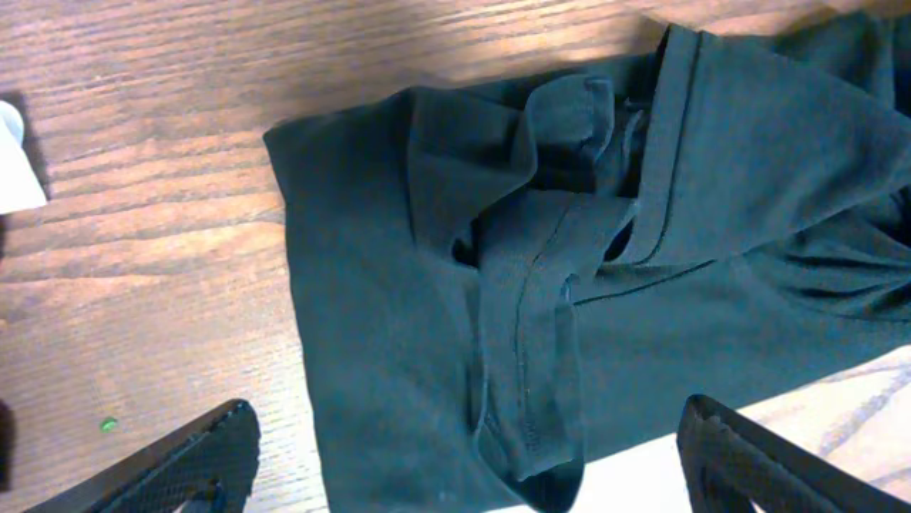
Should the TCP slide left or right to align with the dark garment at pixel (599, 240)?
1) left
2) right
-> 2) right
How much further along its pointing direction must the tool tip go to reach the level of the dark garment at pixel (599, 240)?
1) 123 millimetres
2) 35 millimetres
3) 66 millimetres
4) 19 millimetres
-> 1) 123 millimetres
